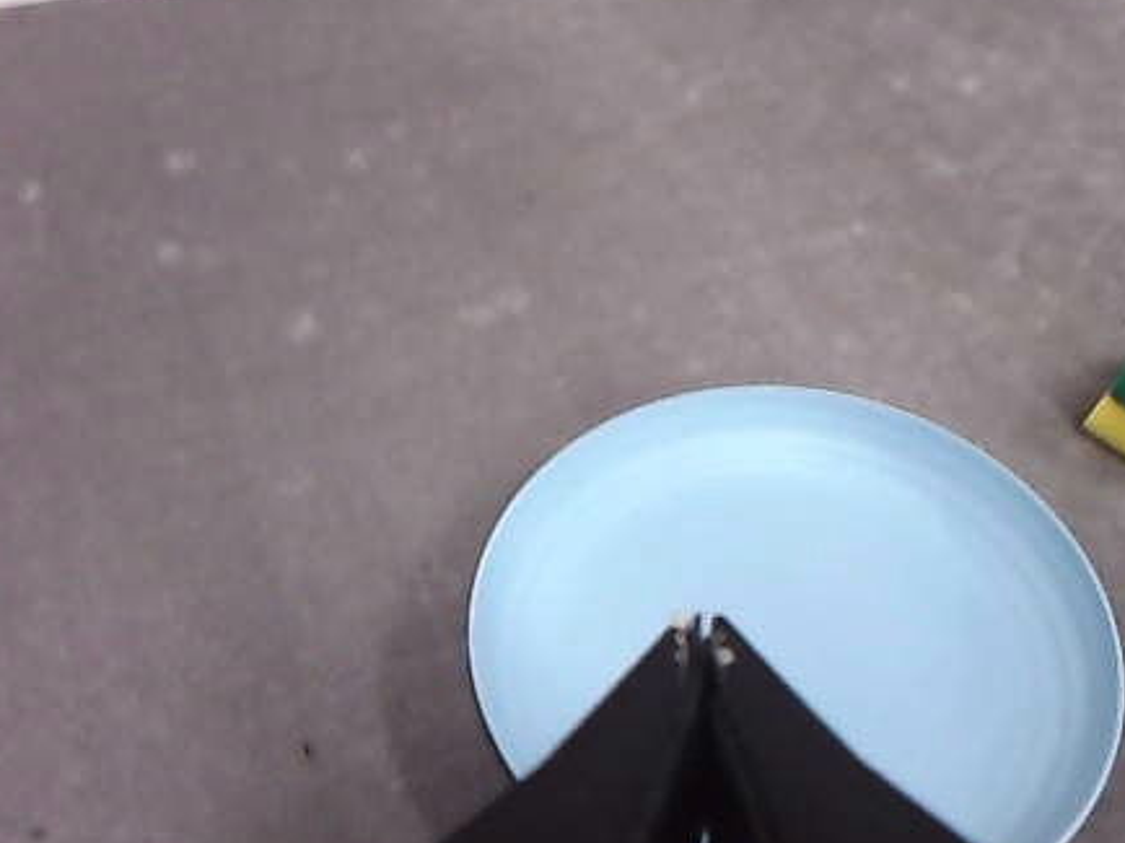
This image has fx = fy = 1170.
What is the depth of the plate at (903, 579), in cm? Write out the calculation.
True size ≈ 20.3 cm
Opposite edges: (489, 546), (1120, 672)
Size in the image = √((1120 − 489)² + (672 − 546)²) = 643 px
Depth = focal length × true size / size in the image = 1170 × 20.3 / 643 = 36.9 cm
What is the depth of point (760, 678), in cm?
11.1
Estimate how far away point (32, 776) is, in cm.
34.2
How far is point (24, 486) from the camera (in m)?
0.419
